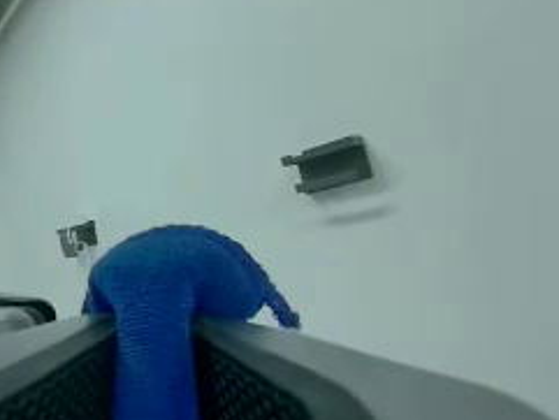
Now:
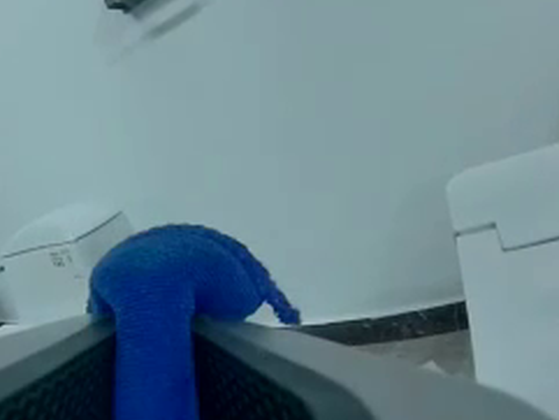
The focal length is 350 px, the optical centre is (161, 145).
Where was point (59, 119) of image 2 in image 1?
hidden
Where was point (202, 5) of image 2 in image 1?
[390, 211]
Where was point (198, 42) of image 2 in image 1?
[377, 244]
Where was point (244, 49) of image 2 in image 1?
[422, 263]
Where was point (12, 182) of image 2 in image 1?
hidden
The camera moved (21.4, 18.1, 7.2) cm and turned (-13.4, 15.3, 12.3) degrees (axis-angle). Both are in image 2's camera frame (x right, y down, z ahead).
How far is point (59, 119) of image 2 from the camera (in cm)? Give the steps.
Same point in image 1: hidden, so can't triangulate
Depth by eye ≈ 104.0 cm
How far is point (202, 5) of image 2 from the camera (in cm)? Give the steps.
Same point in image 1: (390, 211)
Lens distortion: too large to triangulate
Depth by eye ≈ 71.7 cm
